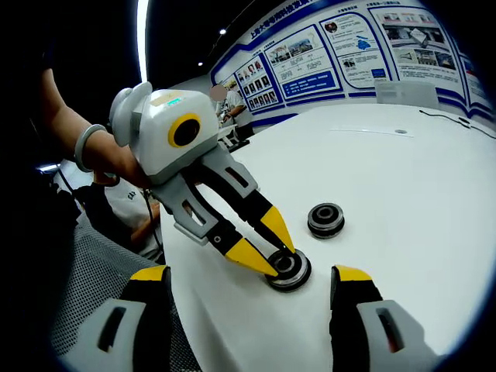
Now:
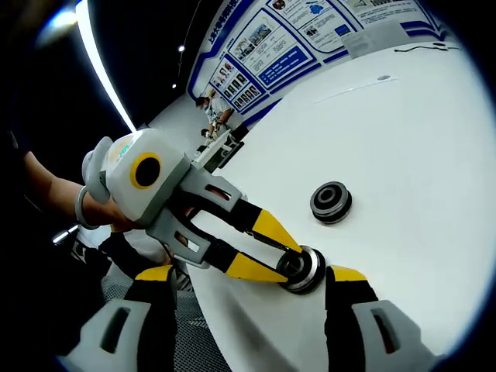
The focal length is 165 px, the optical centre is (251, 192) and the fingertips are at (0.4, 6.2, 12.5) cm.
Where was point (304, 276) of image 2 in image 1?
[292, 275]
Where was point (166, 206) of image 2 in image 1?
[181, 173]
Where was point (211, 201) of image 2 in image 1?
[228, 183]
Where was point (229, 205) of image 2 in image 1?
[245, 192]
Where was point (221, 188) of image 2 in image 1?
[240, 174]
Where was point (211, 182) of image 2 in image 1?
[231, 166]
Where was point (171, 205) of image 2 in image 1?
[186, 174]
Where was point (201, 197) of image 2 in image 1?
[219, 176]
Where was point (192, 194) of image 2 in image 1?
[211, 171]
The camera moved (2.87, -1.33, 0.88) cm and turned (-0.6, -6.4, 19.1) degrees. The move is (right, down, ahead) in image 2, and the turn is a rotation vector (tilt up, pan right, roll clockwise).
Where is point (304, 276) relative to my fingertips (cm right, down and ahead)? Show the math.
Same point in image 1: (292, 275)
Lens distortion: large, but it mostly cancels out here
With the camera's turn undone = (292, 275) rotated by (0.6, 6.4, -19.1) degrees = (338, 255)
Disparity in x = 338 - 304 = 34 px
Pixels from centre = 338 - 251 = 87 px
Depth = (focal length * move right - pixels from centre * move ahead) / disparity = (165 * 2.87 - 87 * 0.88) / 34 = (473.55 - 76.56) / 34 = 396.99 / 34 = 11.7 cm
Right of the camera ~ 4.4 cm
Down from the camera ~ 6.9 cm
From the fingertips = (right, down, depth) - fingertips = (4.4, 6.9, 11.7) - (0.4, 6.2, 12.5) = (4.0, 0.7, -0.8) cm
Between the fingers? maybe
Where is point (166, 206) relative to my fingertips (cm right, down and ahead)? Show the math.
Same point in image 1: (181, 173)
Lens distortion: too large to triangulate
Depth ~ 13.5 cm
Right of the camera ~ -7.7 cm
Down from the camera ~ 1.3 cm
From the fingertips = (right, down, depth) - fingertips = (-7.7, 1.3, 13.5) - (0.4, 6.2, 12.5) = (-8.1, -4.9, 1.0) cm
Between the fingers? no
